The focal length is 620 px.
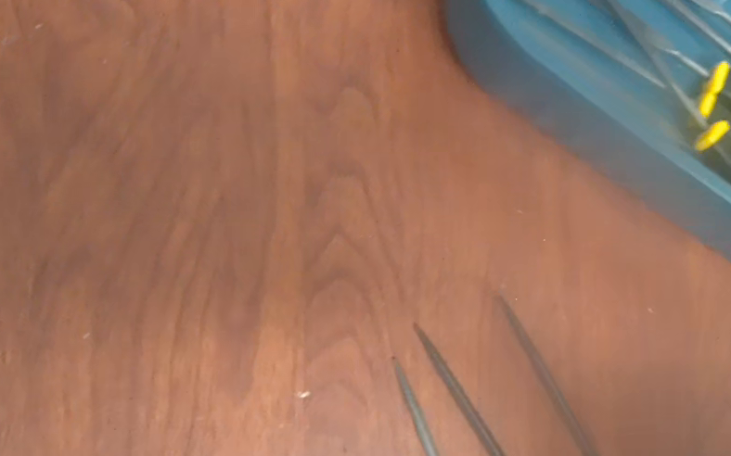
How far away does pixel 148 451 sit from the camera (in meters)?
0.23

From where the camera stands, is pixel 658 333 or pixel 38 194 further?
pixel 658 333

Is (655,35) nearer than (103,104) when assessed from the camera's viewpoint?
No

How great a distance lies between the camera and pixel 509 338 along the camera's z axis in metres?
0.25

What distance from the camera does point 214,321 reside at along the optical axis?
236 mm

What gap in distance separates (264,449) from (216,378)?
0.095 ft

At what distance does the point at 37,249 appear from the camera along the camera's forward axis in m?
0.23

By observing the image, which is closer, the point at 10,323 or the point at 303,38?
the point at 10,323

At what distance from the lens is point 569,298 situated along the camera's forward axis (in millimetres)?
253

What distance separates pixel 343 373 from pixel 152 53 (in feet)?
0.42

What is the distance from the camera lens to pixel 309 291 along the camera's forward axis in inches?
9.48

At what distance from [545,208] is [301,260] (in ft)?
0.33

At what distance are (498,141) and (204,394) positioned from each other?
14.2 cm

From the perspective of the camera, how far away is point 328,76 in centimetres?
25.1

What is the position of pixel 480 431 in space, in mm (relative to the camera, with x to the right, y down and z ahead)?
(46, 74, 240)

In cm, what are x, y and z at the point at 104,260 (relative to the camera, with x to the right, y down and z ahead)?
(-8.4, 1.0, 23.4)

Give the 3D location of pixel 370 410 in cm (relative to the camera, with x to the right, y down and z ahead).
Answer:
(0.4, 6.3, 23.8)

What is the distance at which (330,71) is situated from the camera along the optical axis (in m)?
0.25

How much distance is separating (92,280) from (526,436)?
0.542 ft

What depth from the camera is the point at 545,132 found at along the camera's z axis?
258 mm

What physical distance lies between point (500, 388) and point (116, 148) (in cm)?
16.2
